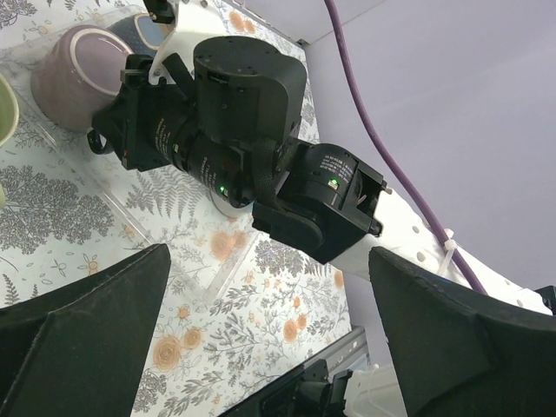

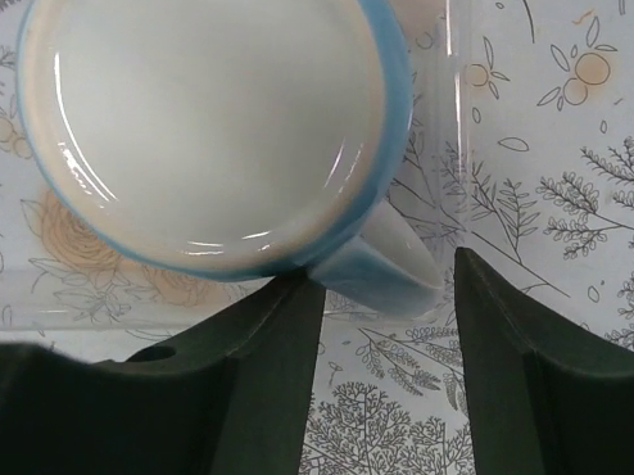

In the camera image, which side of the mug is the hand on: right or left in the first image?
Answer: right
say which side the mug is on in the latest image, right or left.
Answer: left
